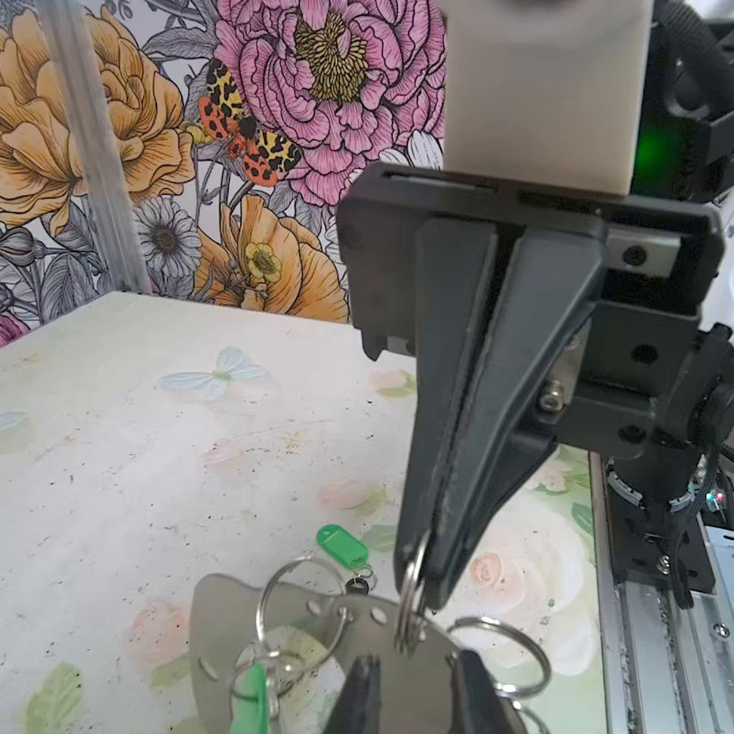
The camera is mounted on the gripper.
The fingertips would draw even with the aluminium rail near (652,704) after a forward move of 13 centimetres.
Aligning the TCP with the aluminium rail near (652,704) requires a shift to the right.
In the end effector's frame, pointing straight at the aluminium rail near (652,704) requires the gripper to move down.
